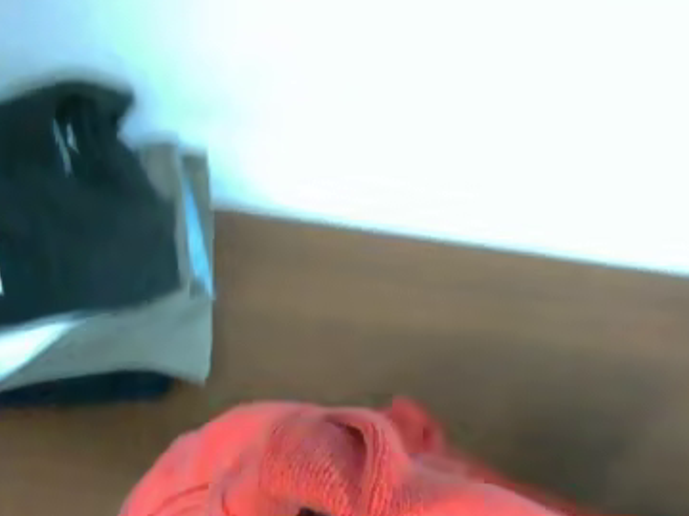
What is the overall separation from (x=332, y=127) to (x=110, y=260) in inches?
10.24

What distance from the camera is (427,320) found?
2.149ft

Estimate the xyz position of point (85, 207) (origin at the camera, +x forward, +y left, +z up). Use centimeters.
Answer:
(53.6, 22.0, 4.3)

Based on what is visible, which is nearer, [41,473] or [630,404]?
[41,473]

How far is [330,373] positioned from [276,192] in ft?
0.754

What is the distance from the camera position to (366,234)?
28.90 inches

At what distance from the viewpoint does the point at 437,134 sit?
64.8 cm

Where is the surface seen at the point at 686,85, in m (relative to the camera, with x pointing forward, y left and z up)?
(0.597, -0.333, 0.169)

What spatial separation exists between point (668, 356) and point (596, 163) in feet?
0.755

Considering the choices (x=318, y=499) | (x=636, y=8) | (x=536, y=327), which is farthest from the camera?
(x=536, y=327)

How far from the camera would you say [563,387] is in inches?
24.48

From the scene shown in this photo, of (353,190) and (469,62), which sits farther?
(353,190)

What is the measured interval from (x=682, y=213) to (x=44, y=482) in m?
0.706

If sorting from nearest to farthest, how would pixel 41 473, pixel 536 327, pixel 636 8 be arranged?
pixel 41 473 → pixel 636 8 → pixel 536 327

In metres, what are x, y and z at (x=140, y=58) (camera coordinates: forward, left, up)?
(0.600, 0.192, 0.189)

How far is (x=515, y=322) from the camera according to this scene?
0.674 m

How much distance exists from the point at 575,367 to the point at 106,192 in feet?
1.609

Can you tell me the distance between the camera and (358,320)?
640 millimetres

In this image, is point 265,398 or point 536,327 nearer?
point 265,398

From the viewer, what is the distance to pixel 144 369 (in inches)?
20.48

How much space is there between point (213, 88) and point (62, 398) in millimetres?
319

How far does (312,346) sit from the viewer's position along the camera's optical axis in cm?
60.6

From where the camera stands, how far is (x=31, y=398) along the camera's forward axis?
50.3 cm
